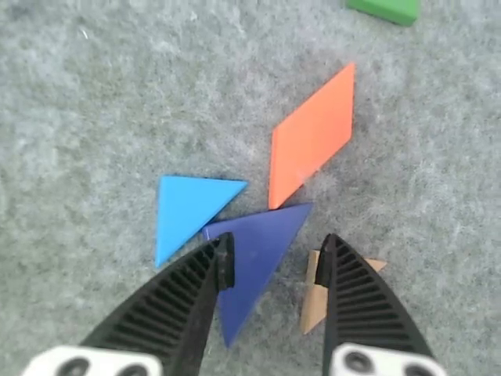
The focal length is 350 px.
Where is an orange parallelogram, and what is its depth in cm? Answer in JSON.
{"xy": [311, 136], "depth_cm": 15.4}
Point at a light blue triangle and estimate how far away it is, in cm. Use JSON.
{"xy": [183, 215], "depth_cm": 13.7}
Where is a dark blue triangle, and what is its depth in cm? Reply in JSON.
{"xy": [254, 250], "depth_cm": 14.3}
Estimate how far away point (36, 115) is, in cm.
13.1
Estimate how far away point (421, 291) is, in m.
0.174
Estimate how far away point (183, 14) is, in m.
0.147
